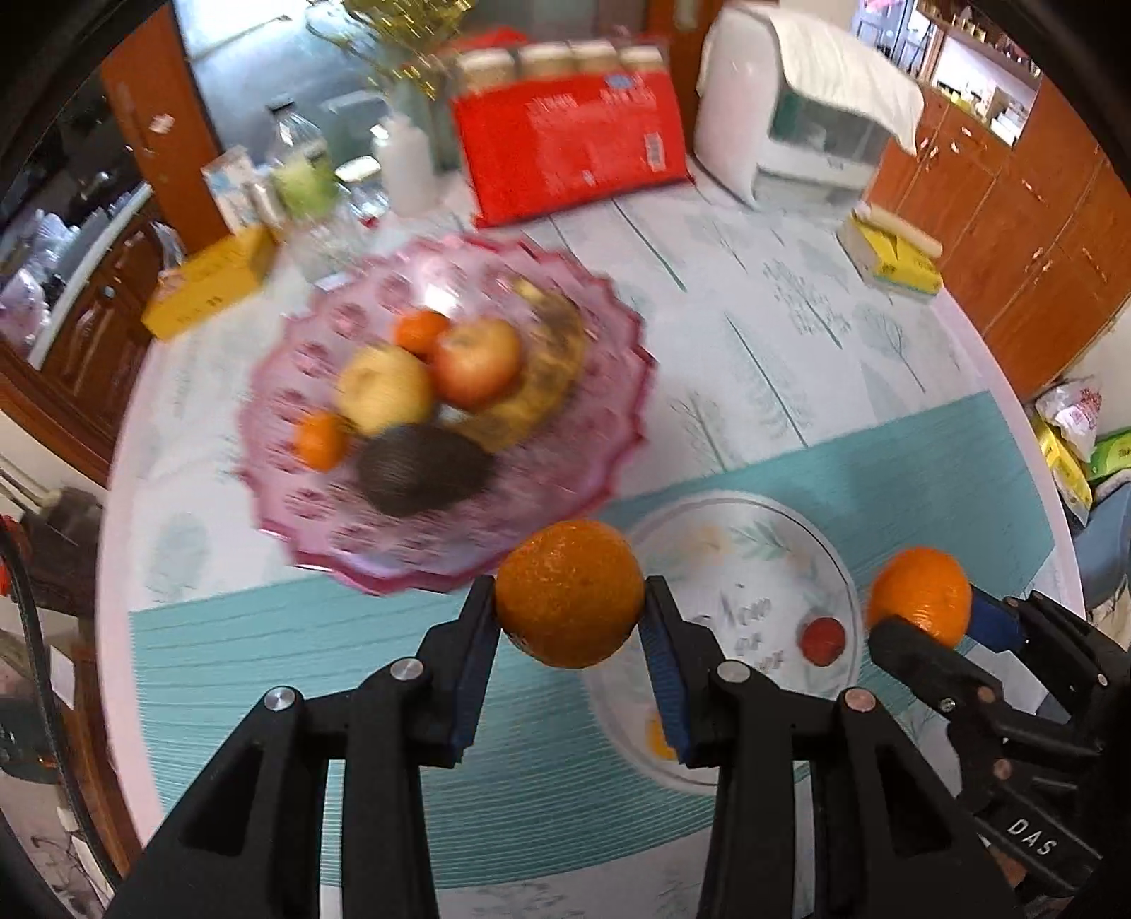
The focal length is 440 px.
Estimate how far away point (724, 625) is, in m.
0.254
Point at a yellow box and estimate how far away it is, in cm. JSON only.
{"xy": [233, 266], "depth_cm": 34.4}
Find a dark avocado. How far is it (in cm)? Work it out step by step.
Pixel: (418, 467)
Endpoints: (415, 423), (434, 509)
Span in the image = √((434 − 415)² + (509 − 423)²) = 88 px
Physical span ≈ 5.0 cm
Distance = focal length × physical span / span in the image = 440 × 5.0 / 88 = 25.0 cm
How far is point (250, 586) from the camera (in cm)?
25.5
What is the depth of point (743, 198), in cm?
44.3
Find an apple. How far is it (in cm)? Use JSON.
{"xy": [477, 358], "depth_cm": 26.6}
